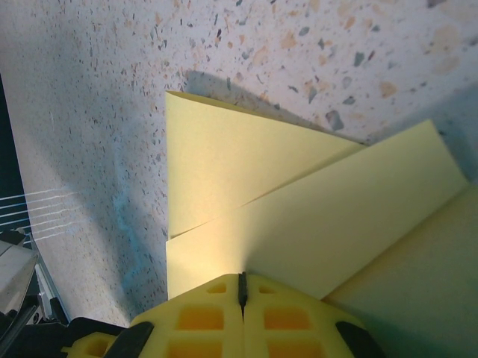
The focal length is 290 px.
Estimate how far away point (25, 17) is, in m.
0.27
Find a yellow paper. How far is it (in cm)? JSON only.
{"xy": [309, 234], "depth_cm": 7.3}
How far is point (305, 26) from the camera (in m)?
0.06
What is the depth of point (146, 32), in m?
0.11
